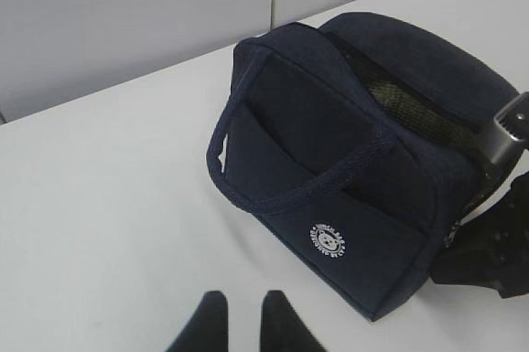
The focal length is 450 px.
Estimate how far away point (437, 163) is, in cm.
28.1
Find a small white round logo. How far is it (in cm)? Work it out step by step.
Location: (330, 241)
Opposite edges: (314, 226), (342, 255)
Size in the image = √((342 − 314)² + (255 − 226)²) = 40 px
Actual size ≈ 3.4 cm
Depth = focal length × actual size / size in the image = 450 × 3.4 / 40 = 38.2 cm
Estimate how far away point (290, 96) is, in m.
0.325
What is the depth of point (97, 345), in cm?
39.5
